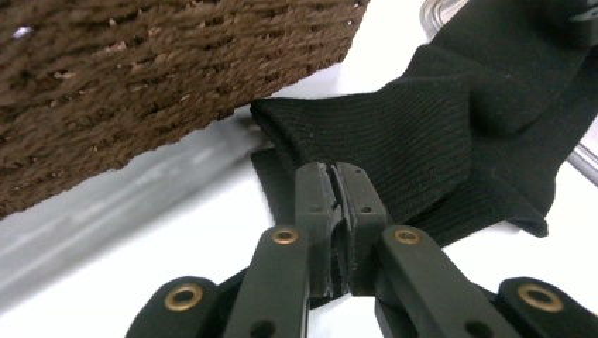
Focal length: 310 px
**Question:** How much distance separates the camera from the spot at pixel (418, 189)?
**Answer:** Close to 4.0 in.

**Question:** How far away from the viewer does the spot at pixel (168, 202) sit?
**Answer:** It's roughly 5.3 in from the lens.

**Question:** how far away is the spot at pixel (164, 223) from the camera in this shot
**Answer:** I'd say 5.1 in.

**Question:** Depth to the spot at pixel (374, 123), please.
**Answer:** 4.7 in from the camera.

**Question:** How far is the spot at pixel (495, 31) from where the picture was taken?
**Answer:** 6.6 in or so.

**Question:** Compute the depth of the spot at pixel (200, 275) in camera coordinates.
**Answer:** Maybe 4.9 in.

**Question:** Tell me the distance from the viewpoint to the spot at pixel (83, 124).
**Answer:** The spot at pixel (83, 124) sits about 4.3 in away.

